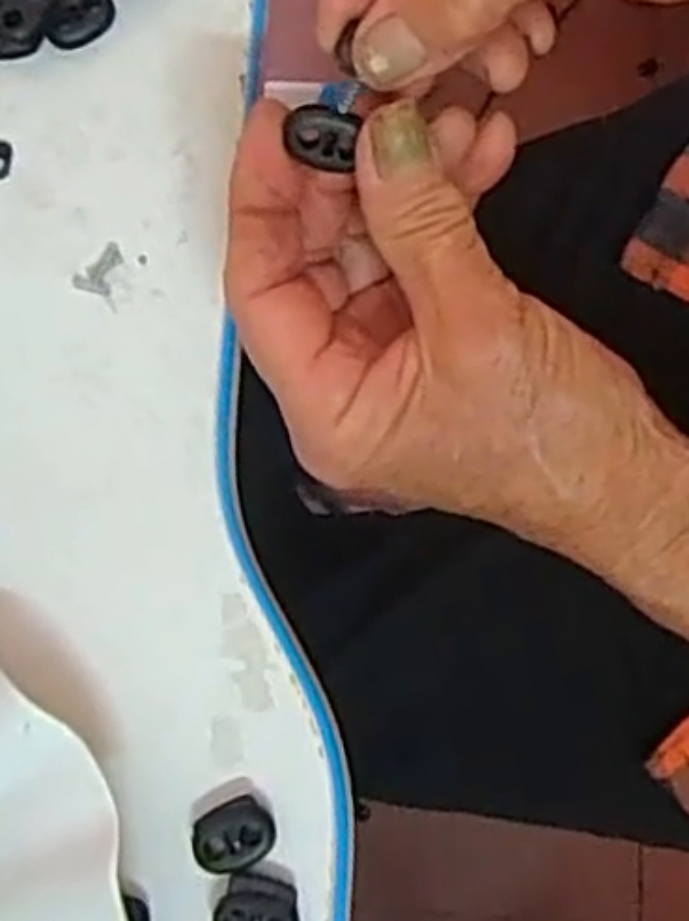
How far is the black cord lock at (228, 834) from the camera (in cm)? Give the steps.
Edge pixels: (194, 856), (272, 816)
True size ≈ 2.3 cm
Size in pixels = sqrt((272 - 194)^2 + (856 - 816)^2) = 88 px
Focal length ≈ 1120 px
Depth = focal length * true size / size in pixels = 1120 * 2.3 / 88 = 29.3 cm
